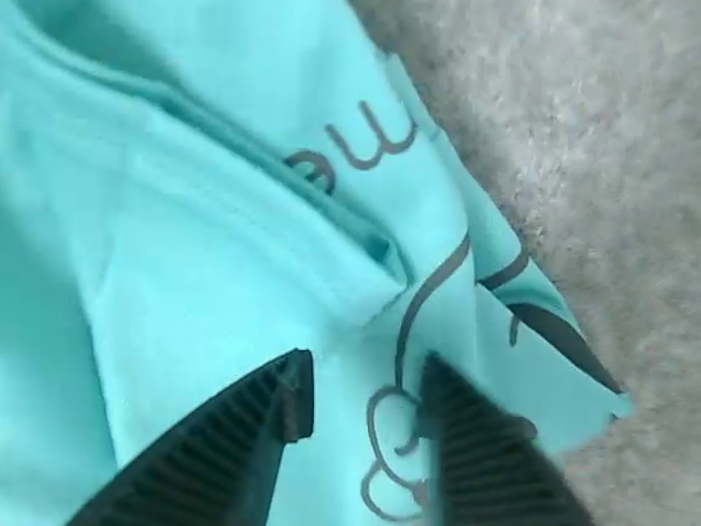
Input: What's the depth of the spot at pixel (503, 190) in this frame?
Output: 150 mm
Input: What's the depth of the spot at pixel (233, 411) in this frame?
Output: 107 mm
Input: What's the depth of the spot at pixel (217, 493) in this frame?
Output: 88 mm
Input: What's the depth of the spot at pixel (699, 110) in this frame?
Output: 145 mm
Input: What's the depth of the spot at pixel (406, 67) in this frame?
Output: 139 mm
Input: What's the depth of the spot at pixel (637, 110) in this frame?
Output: 145 mm
